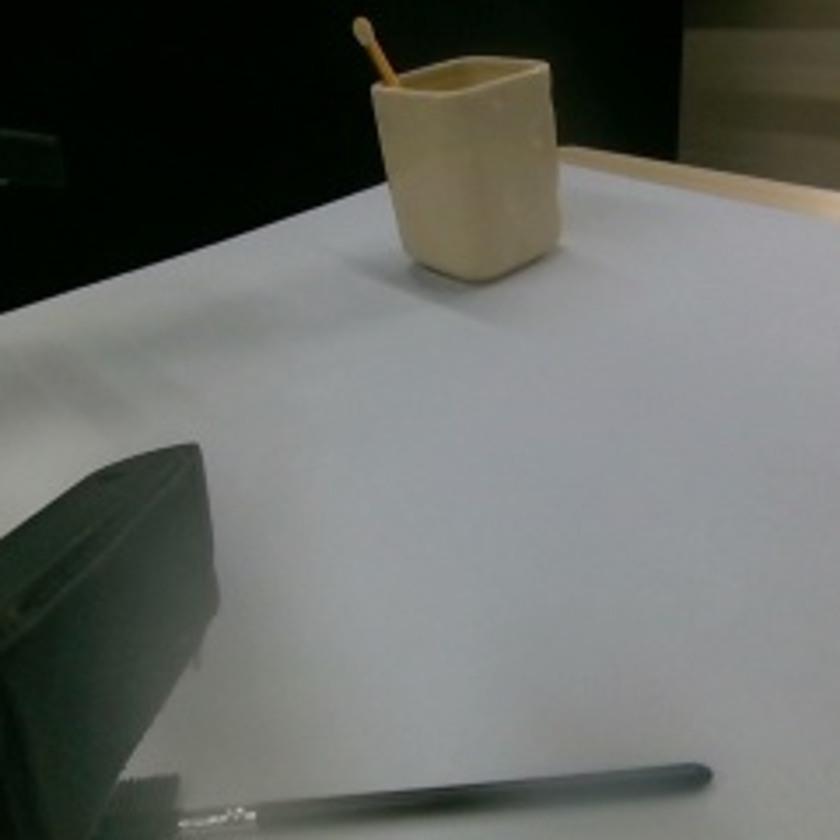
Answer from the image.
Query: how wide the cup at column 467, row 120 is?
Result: 9.8 centimetres.
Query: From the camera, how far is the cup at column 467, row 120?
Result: 39.5 centimetres.
